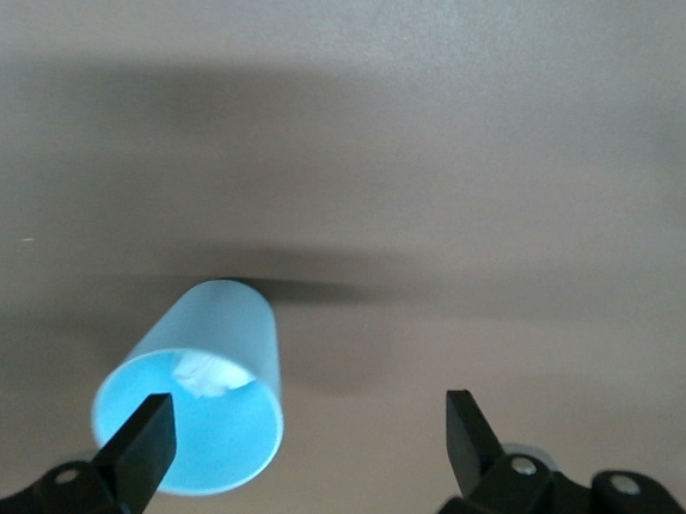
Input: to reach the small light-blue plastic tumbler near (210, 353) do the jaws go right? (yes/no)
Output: no
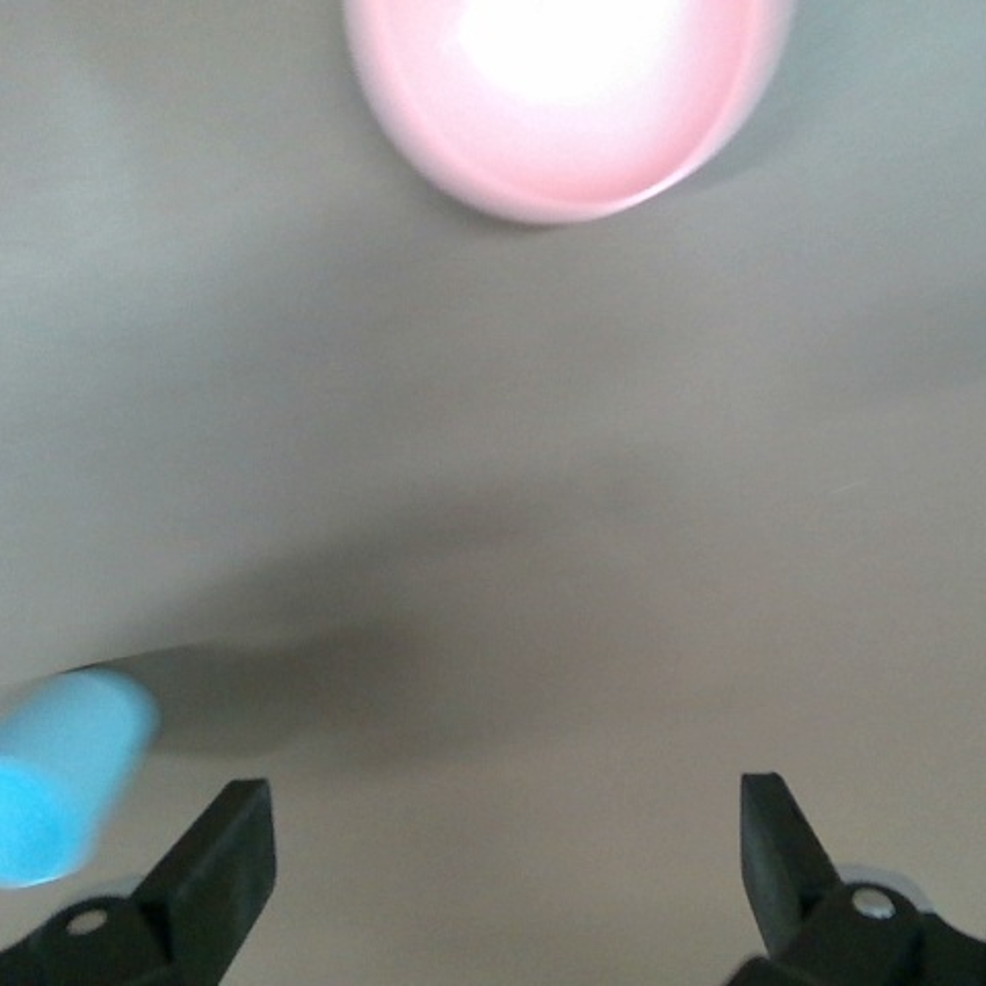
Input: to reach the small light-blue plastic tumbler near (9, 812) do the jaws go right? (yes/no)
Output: no
